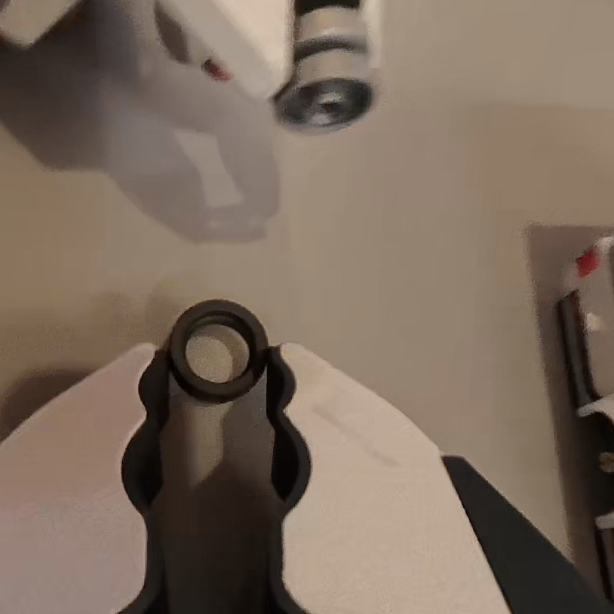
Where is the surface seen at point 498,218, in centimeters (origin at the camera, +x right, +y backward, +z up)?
(5.5, -19.9, 2.4)

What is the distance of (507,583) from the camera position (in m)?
0.07

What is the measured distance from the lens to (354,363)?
17.0 cm

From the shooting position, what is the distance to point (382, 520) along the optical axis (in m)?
0.08

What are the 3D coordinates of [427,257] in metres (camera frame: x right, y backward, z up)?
(0.033, -0.189, 0.012)

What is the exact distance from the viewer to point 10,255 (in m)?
0.16

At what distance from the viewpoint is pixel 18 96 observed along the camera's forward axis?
18.7 centimetres

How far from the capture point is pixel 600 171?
0.21m

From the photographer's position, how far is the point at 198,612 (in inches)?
5.29

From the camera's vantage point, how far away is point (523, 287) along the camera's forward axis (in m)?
0.19

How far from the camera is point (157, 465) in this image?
102mm

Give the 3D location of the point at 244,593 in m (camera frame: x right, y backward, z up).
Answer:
(-0.016, -0.139, -0.071)
